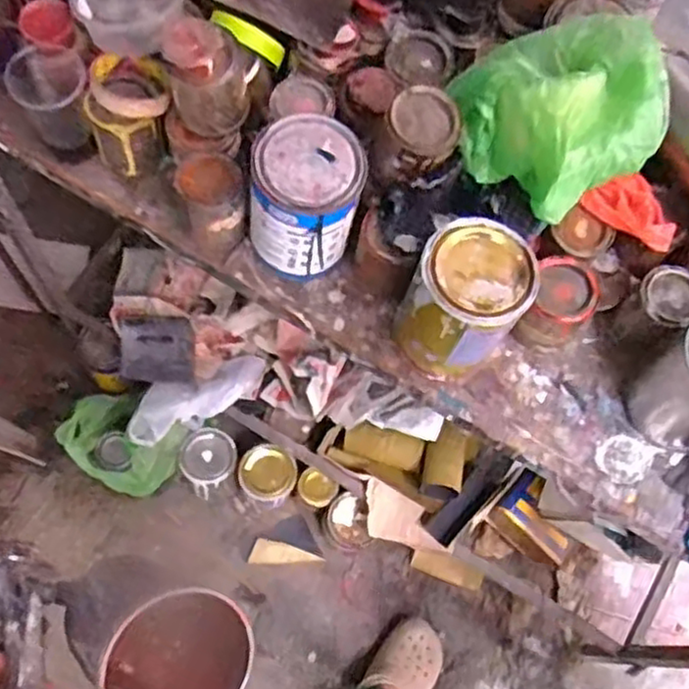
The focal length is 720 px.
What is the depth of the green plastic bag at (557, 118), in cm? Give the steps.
Edge pixels: (463, 169), (659, 41)
True size ~ 21.5 cm
Size in pixels = sqrt((659 - 463)**2 + (169 - 41)**2) = 234 px
Distance = focal length * true size / size in pixels = 720 * 21.5 / 234 = 66.2 cm
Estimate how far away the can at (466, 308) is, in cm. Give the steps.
Edge pixels: (512, 230), (411, 363)
True size ~ 16.1 cm
Size in pixels = sqrt((512 - 411)**2 + (363 - 230)**2) = 167 px
Distance = focal length * true size / size in pixels = 720 * 16.1 / 167 = 69.4 cm
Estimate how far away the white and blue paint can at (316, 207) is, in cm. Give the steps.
Edge pixels: (306, 113), (306, 281)
True size ~ 16.6 cm
Size in pixels = 281 - 113 = 168 px
Distance = focal length * true size / size in pixels = 720 * 16.6 / 168 = 71.1 cm
